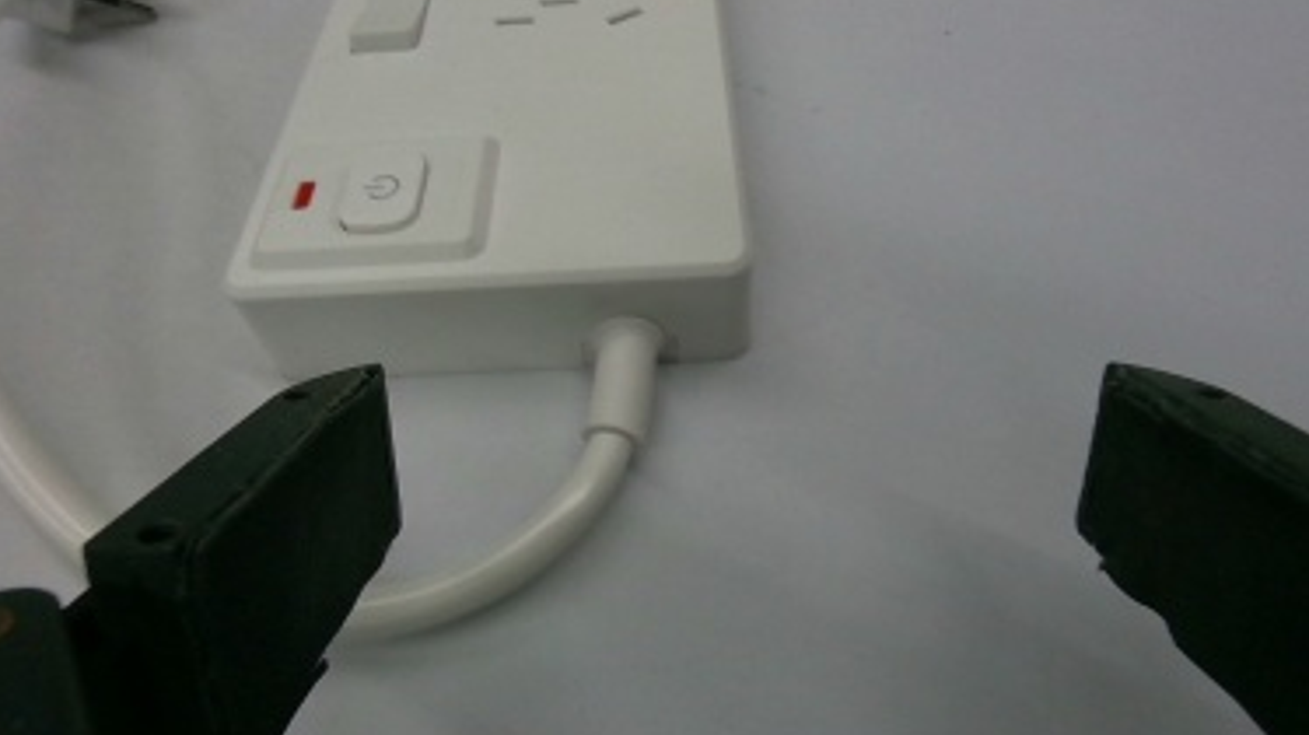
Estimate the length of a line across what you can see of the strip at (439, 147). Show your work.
True size ≈ 8.4 cm
Edges: (278, 147), (736, 147)
Size in the image = 736 − 278 = 458 px
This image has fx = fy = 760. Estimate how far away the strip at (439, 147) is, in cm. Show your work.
Distance = focal length × true size ÷ size in the image = 760 × 8.4 ÷ 458 = 13.9 cm
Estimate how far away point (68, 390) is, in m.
0.139
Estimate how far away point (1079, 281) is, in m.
0.145
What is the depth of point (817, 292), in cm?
14.6
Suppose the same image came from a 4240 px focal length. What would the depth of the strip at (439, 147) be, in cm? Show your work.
Distance = focal length × true size ÷ size in the image = 4240 × 8.4 ÷ 458 = 77.8 cm
